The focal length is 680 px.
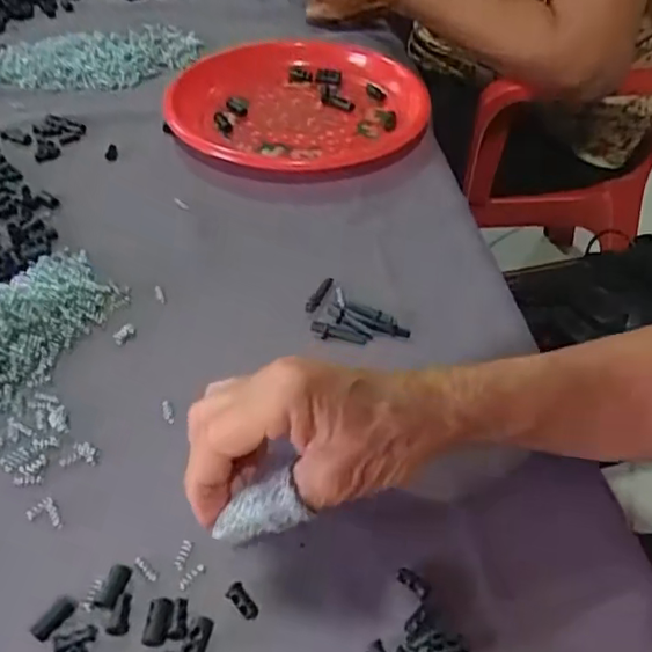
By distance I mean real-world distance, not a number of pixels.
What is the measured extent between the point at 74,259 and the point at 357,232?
19.5 centimetres

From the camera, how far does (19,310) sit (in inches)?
16.24

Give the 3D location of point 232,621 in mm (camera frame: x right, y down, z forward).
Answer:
(-41, 130, 303)

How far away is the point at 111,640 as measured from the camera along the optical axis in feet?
0.97

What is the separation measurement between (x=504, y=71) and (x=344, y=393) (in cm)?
51.2

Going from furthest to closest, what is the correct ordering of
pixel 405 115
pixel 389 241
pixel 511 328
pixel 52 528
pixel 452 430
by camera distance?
pixel 405 115
pixel 389 241
pixel 511 328
pixel 52 528
pixel 452 430

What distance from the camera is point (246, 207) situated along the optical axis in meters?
0.51

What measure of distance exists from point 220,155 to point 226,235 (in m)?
0.09

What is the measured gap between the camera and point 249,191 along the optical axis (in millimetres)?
531

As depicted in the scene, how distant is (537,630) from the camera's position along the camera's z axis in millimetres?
299

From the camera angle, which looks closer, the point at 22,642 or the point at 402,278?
the point at 22,642

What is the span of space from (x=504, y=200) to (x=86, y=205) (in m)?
0.50

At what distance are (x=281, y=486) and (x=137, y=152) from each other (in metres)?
0.39

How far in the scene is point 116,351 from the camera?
415 millimetres

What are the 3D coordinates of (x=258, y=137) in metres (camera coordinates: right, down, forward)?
(-0.057, -0.161, 0.581)

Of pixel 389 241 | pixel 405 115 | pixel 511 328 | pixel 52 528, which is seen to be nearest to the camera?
pixel 52 528

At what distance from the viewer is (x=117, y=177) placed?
21.78 inches

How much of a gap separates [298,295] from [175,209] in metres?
0.13

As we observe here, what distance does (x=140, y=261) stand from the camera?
46.6cm

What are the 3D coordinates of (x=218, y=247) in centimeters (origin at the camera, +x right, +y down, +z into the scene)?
(-7.4, -5.5, 47.5)

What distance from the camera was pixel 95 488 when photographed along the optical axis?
348 mm

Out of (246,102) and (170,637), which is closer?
(170,637)

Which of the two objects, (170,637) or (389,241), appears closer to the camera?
(170,637)
